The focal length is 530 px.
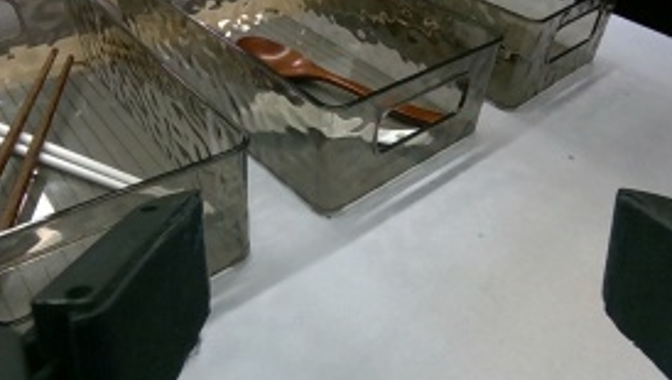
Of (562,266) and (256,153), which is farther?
(256,153)

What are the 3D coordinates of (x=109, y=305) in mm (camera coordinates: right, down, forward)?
(-27, 14, 64)

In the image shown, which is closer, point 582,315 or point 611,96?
point 582,315

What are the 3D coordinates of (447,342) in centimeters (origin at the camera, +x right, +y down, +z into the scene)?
(5.4, 7.4, 25.7)

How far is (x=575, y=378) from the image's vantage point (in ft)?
0.80

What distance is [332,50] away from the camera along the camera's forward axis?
1.535ft

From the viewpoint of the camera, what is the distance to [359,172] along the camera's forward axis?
0.31m

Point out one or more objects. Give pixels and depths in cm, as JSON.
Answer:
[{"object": "brown spoon", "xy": [320, 74], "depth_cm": 40.7}, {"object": "chopsticks", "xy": [6, 153], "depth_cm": 32.3}]

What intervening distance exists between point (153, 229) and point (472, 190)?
0.930ft

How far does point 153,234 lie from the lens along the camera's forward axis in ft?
0.27

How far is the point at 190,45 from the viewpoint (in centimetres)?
35.3

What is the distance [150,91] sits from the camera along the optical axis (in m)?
0.33

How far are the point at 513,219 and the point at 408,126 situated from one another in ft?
0.35

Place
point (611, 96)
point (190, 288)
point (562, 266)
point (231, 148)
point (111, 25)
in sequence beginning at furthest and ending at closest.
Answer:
point (611, 96) → point (111, 25) → point (562, 266) → point (231, 148) → point (190, 288)

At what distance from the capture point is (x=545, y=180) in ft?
1.16

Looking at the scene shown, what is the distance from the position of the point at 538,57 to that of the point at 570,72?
8.8 centimetres

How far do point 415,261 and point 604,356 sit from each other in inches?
4.13

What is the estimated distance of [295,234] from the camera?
0.30m
